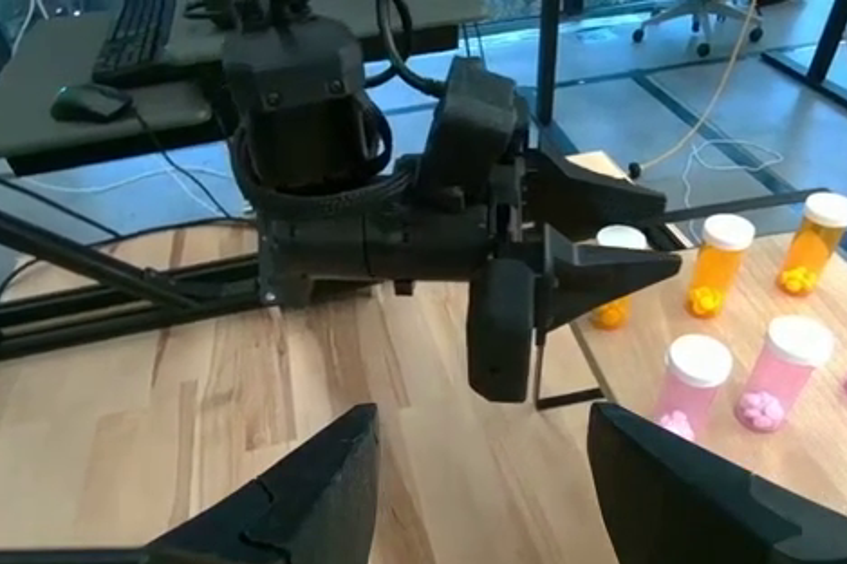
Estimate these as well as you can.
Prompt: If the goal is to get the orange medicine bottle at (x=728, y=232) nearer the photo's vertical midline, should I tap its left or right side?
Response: right

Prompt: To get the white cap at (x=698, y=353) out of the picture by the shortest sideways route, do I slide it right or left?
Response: right

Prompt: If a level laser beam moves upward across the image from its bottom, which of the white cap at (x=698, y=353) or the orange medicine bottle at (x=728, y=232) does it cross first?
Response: the white cap

